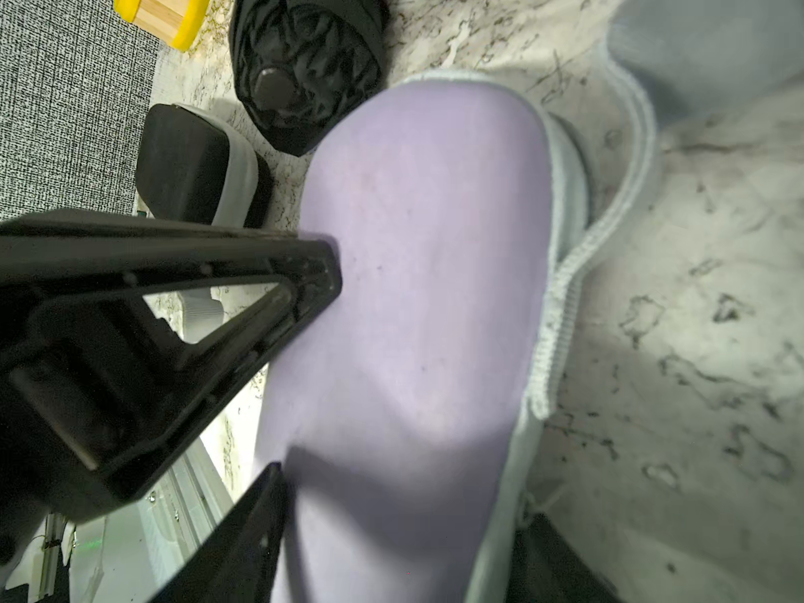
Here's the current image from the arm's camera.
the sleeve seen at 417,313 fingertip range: 5.0 centimetres
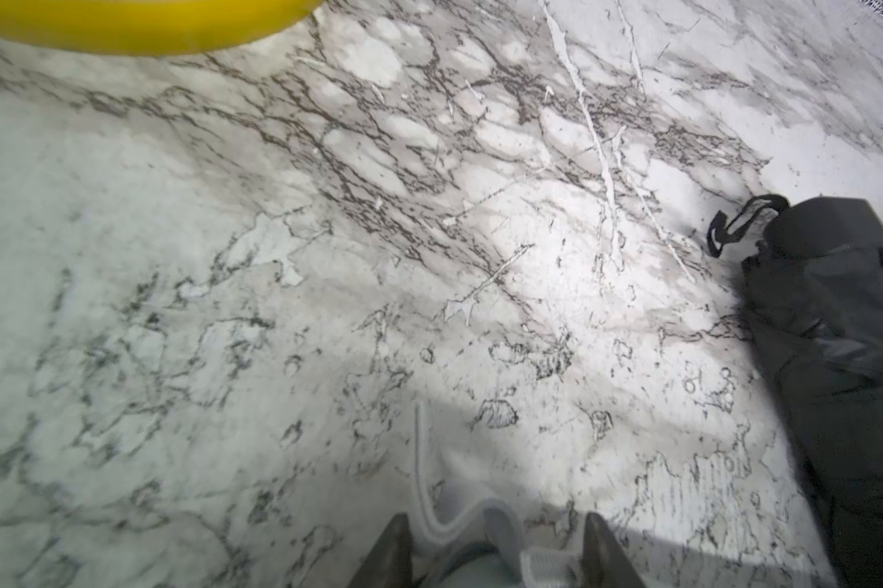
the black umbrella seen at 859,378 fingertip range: 13.6 centimetres
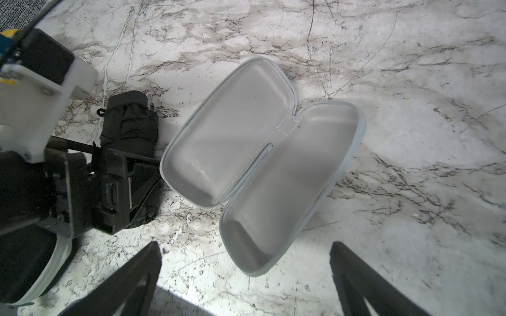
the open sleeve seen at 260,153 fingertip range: 13.0 centimetres
